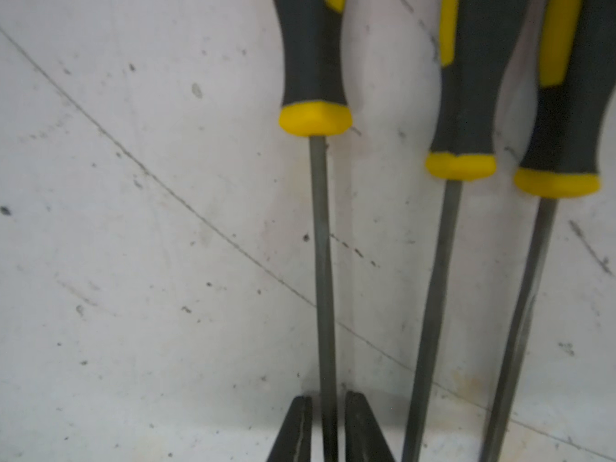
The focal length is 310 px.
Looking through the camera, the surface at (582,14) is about fifty-eight millimetres away.
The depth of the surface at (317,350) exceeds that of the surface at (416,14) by twenty millimetres.
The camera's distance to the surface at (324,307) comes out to eighty-six millimetres.
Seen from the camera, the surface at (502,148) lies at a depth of seventy-eight millimetres.
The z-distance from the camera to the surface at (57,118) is eighty-three millimetres.
